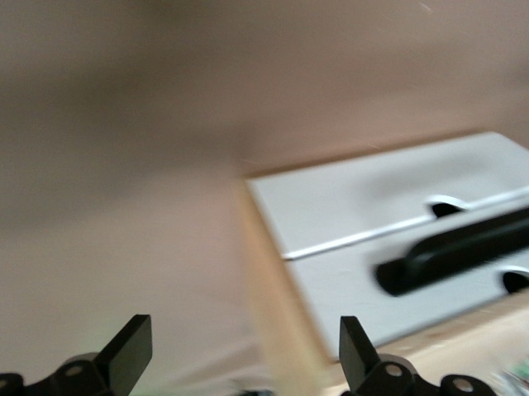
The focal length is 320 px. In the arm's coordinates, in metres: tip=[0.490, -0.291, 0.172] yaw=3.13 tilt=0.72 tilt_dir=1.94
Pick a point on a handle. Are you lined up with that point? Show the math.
Handle: at (455, 256)
Going straight down, the gripper lands at: (193, 143)
Gap right in the picture ≈ 0.163 m
Gap up in the picture ≈ -0.035 m
Picture right, in the arm's axes = (cos(yaw), sin(yaw)) = (cos(3.13), sin(3.13)) = (-1.000, 0.012)
Picture up, in the arm's axes = (-sin(yaw), cos(yaw)) = (-0.012, -1.000)
Move = gap right * picture right + gap up * picture up = 0.163 * (-1.000, 0.012) + (-0.035) * (-0.012, -1.000) = (-0.163, 0.037) m
Goal = tip + move = (0.490, -0.291) + (-0.163, 0.037) = (0.327, -0.254) m
Length of the move = sqrt((-0.163)^2 + 0.037^2) = 0.167 m
Lined up (within 0.02 m)? 0.167 >= 0.02, so no
